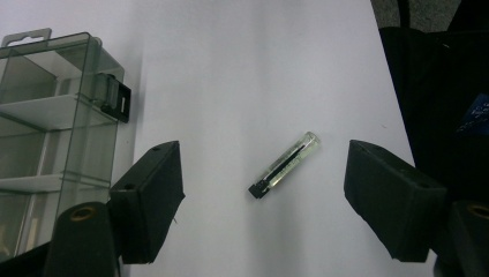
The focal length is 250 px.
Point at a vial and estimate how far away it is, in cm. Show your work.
Location: (285, 165)
Endpoints: (252, 194), (315, 136)
Apparent size = √((315 - 252)² + (194 - 136)²) = 86 px
Actual size ≈ 5.2 cm
Distance = focal length · actual size / apparent size = 250 · 5.2 / 86 = 15.1 cm
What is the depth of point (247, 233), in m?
0.15
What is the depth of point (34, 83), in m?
0.19
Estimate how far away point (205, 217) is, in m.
0.15
